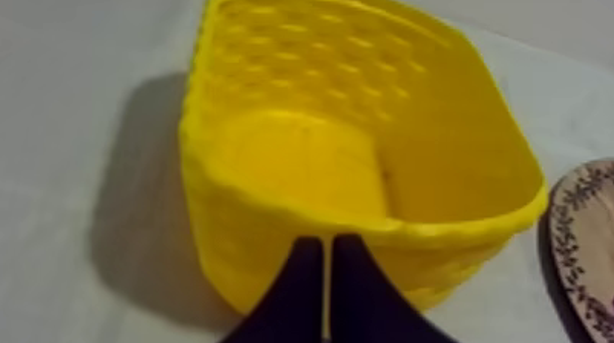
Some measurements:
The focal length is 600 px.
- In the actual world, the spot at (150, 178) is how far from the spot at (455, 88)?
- 8.7 in
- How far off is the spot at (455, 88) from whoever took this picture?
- 16.1 in
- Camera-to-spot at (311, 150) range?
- 17.6 in
